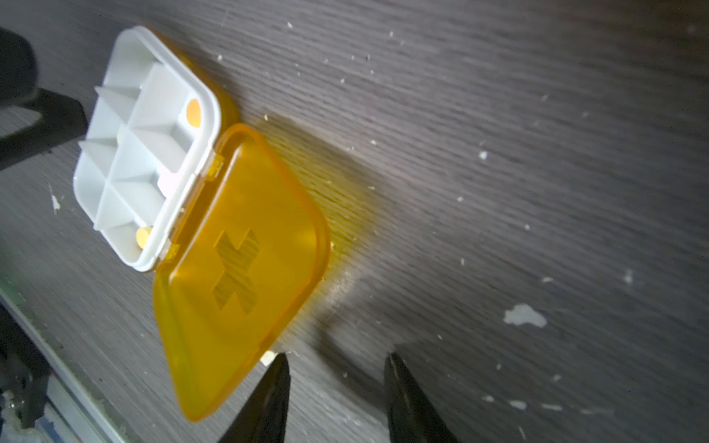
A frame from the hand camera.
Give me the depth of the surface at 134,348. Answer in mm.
The depth is 158 mm.
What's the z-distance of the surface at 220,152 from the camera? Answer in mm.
About 102 mm.
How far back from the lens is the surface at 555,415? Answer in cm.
The camera is 7.7 cm from the surface at 555,415.
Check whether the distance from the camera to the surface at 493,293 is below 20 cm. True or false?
True
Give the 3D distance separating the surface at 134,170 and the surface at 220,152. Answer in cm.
About 5.7 cm.
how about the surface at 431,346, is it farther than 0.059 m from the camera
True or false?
True
